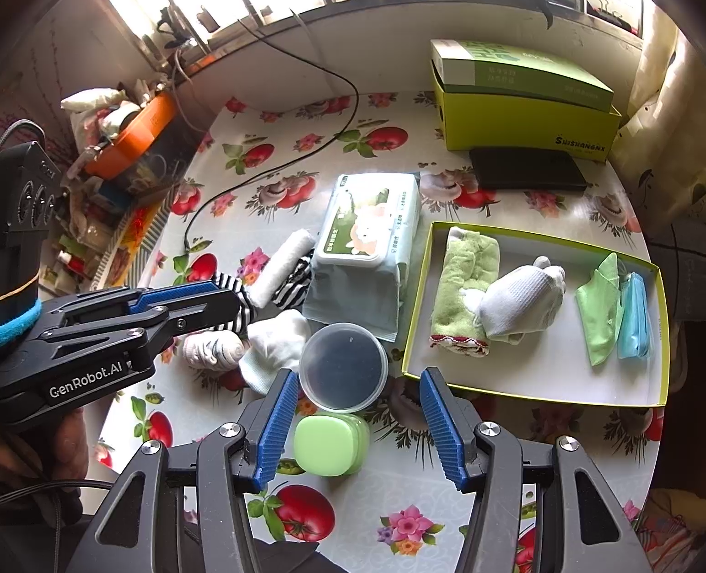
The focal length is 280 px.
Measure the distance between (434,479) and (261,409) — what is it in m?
0.200

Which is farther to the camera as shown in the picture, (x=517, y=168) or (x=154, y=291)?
(x=517, y=168)

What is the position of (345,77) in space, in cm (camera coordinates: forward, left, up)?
(43.2, 1.5, 40.4)

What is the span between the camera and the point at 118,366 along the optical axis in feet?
0.241

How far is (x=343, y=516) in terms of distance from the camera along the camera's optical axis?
20.3 centimetres

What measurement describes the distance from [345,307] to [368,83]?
17.81 inches

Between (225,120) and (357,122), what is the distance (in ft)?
0.945

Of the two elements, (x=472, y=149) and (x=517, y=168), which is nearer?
(x=517, y=168)

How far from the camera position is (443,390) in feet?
0.319

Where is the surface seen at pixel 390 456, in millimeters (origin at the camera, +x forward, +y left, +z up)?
(220, -34, -153)

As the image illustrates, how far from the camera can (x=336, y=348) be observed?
0.217 metres

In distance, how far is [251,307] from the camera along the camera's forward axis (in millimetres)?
317

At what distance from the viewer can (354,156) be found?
39.9 cm

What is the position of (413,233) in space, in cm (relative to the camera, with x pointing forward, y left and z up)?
(25.9, -5.7, 5.0)

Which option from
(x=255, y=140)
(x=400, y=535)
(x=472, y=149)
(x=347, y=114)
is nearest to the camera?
(x=400, y=535)

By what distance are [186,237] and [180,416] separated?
306 millimetres

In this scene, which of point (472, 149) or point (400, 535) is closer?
point (400, 535)

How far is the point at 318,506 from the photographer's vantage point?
213 millimetres

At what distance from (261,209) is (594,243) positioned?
1.509ft

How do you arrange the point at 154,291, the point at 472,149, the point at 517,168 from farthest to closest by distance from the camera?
the point at 472,149
the point at 517,168
the point at 154,291

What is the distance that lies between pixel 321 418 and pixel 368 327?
92 mm

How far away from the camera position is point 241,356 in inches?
11.30

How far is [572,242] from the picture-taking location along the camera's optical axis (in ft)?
0.711
